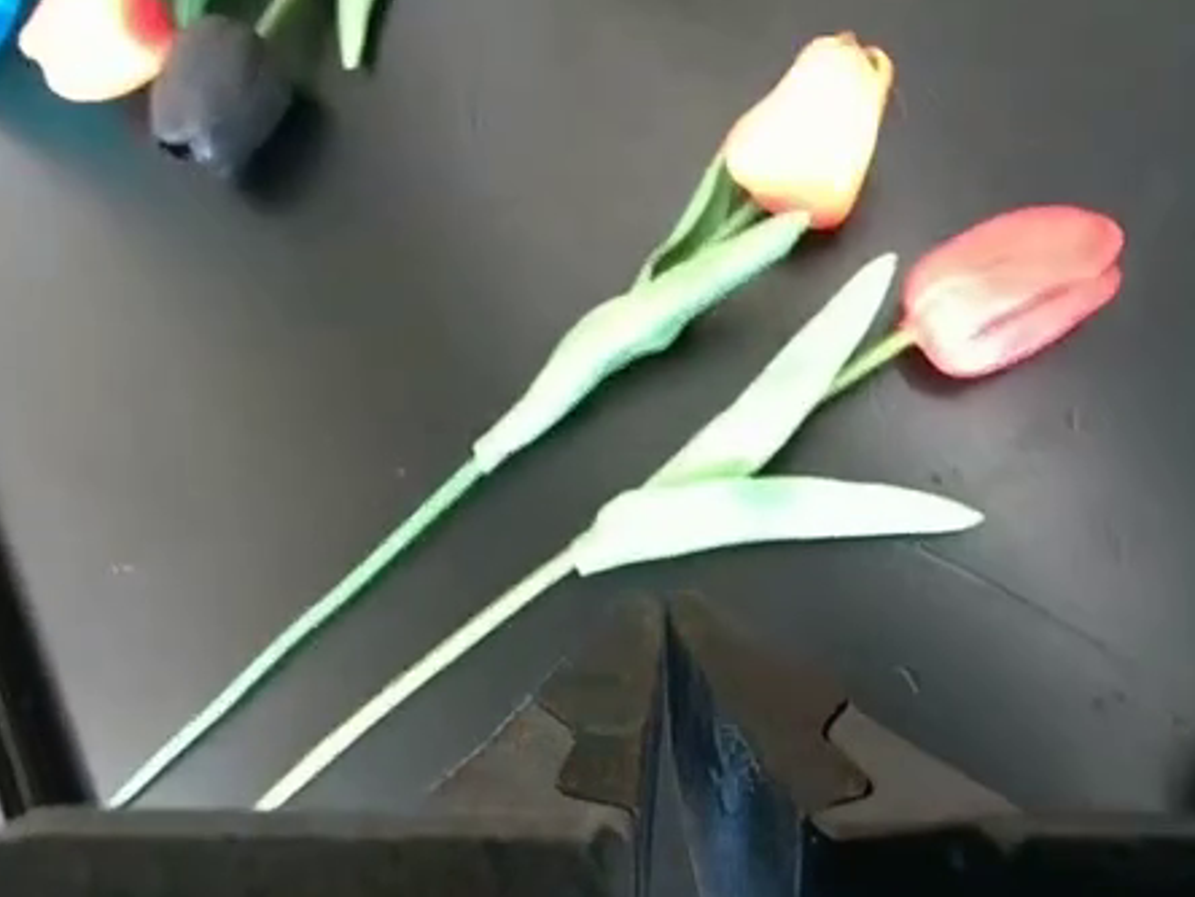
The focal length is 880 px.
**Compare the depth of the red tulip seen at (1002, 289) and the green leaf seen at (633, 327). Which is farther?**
The green leaf

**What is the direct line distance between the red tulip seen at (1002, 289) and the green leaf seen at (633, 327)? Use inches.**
3 in

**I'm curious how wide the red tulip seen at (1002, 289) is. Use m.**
0.03 m

